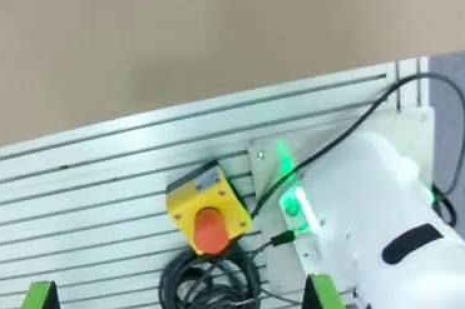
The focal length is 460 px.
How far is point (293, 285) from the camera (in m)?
0.608
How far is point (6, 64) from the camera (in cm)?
34.0
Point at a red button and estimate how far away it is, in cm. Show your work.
Position in the image: (213, 238)
Edges: (194, 231), (227, 231)
Apparent span = 227 - 194 = 33 px
Physical span ≈ 3.4 cm
Depth = focal length · physical span / apparent span = 460 · 3.4 / 33 = 47.4 cm
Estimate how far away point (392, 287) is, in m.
0.339
